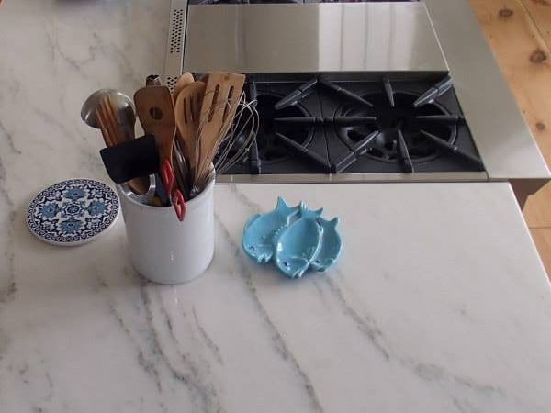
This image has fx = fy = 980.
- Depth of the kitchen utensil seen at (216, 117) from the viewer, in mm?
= 1454
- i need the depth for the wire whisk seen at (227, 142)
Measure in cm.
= 185.6
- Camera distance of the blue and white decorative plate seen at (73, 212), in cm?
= 171.6
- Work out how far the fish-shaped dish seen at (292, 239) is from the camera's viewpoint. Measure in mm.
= 1663
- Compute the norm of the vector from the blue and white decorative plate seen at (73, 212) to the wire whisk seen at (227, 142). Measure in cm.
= 33.2
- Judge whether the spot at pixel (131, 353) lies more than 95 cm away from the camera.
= Yes
